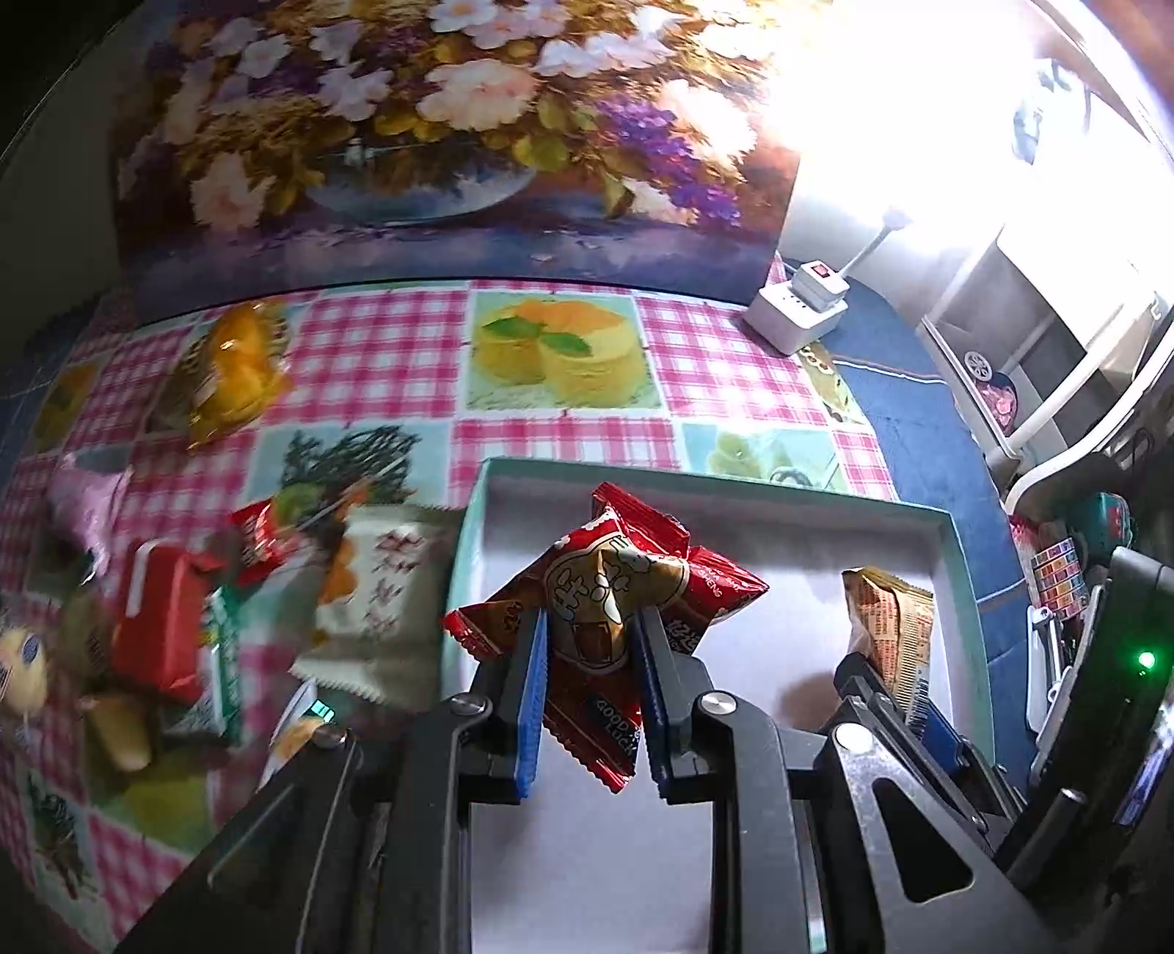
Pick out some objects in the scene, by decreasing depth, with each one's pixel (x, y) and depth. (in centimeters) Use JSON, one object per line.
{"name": "white power adapter", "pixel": [786, 321], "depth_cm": 29.4}
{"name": "white power adapter", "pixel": [820, 287], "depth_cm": 29.0}
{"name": "yellow snack packet", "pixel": [239, 373], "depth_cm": 18.8}
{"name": "brown snack packet", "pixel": [891, 618], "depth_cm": 15.7}
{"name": "white green-edged tray", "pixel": [576, 867], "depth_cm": 13.9}

